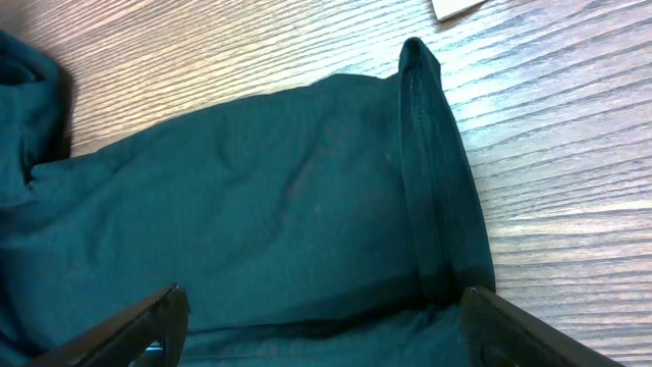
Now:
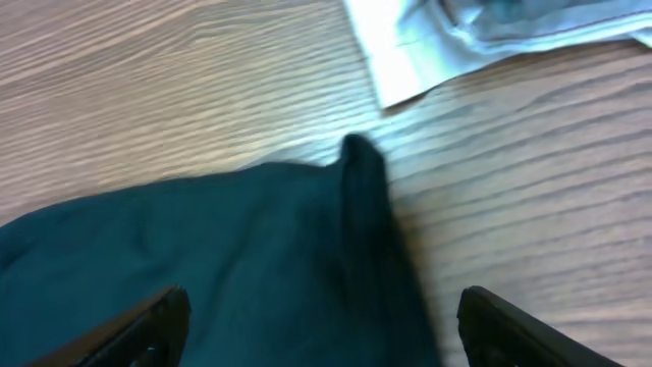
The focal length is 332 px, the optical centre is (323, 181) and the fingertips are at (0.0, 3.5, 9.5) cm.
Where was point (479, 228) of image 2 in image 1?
[526, 130]
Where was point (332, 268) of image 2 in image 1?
[390, 167]
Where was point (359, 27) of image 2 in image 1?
out of view
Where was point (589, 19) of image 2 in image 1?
out of view
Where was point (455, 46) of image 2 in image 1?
out of view
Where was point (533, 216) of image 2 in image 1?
[578, 117]
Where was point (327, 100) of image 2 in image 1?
[386, 19]
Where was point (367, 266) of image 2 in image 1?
[422, 164]
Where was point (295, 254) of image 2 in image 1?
[357, 156]
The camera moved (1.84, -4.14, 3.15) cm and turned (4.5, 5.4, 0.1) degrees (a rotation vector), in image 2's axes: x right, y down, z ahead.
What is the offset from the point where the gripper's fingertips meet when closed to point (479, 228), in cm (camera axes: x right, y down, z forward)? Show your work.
Same point in image 1: (526, 130)
Lens distortion: small
With the camera's turn undone = (526, 130) rotated by (-4.5, -5.4, -0.1) degrees = (484, 158)
Shift in y = 158 - 228 = -70 px
Pixels from centre = 158 - 181 = -23 px
Depth = (focal length × move down - pixels from centre × move ahead) / shift = (332 × (-4.14) - (-23) × 3.15) / (-70) = (-1374.48 - (-72.45)) / (-70) = -1302.03 / (-70) = 18.6 cm
Right of the camera = (x - centre x) × depth / focal length = (479 - 323) × 18.6 / 332 = 8.7 cm
Down from the camera = (y - centre y) × depth / focal length = (228 - 181) × 18.6 / 332 = 2.6 cm
Offset = (right, down, depth) - fingertips = (8.7, 2.6, 18.6) - (0.0, 3.5, 9.5) = (8.7, -0.9, 9.1) cm
If I closed now, would that point be between the fingertips? no
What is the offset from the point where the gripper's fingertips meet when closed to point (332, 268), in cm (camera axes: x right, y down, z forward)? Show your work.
Same point in image 1: (390, 167)
Lens distortion: small
With the camera's turn undone = (390, 167) rotated by (-4.5, -5.4, -0.1) degrees = (358, 193)
Shift in y = 193 - 268 = -75 px
Pixels from centre = 193 - 181 = 12 px
Depth = (focal length × move down - pixels from centre × move ahead) / shift = (332 × (-4.14) - 12 × 3.15) / (-75) = (-1374.48 - 37.8) / (-75) = -1412.28 / (-75) = 18.8 cm
Right of the camera = (x - centre x) × depth / focal length = (332 - 323) × 18.8 / 332 = 0.5 cm
Down from the camera = (y - centre y) × depth / focal length = (268 - 181) × 18.8 / 332 = 4.9 cm
Offset = (right, down, depth) - fingertips = (0.5, 4.9, 18.8) - (0.0, 3.5, 9.5) = (0.5, 1.4, 9.3) cm
If I closed now, would that point be between the fingertips? no
